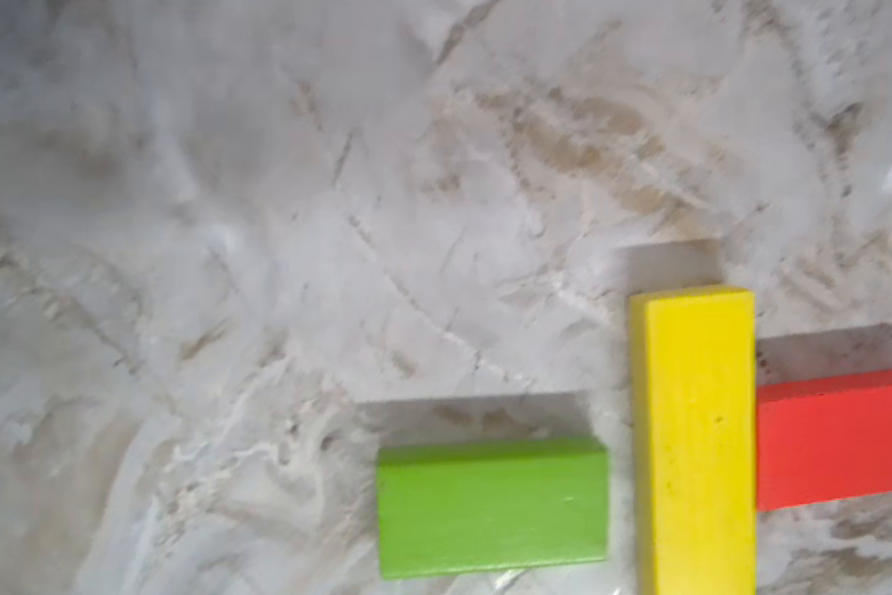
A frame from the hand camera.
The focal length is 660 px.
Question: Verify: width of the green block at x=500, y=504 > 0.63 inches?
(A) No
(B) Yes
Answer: B

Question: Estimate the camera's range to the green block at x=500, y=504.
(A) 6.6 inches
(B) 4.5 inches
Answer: A

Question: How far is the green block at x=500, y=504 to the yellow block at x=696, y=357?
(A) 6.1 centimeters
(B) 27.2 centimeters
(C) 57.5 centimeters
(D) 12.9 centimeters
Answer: A

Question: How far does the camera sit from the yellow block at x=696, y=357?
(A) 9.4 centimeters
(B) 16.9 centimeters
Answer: B

